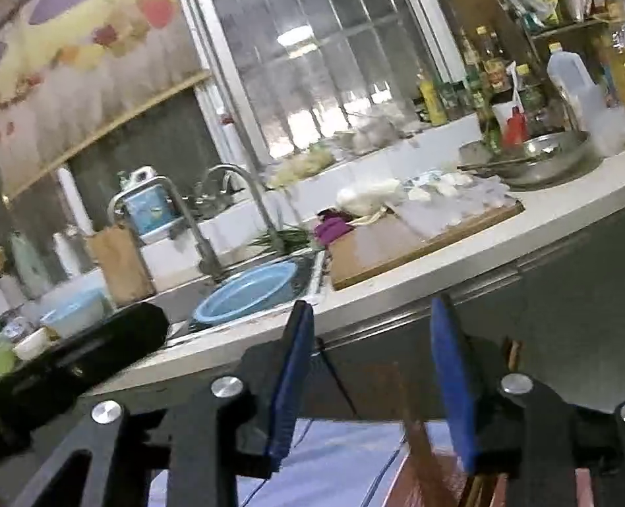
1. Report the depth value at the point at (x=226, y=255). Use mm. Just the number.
1195
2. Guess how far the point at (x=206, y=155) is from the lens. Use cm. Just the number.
125.1
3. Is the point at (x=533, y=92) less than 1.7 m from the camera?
Yes.
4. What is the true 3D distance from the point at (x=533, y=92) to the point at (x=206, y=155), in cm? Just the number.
98.5
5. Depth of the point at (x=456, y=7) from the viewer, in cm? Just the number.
101.4
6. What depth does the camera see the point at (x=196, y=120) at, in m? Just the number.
1.224
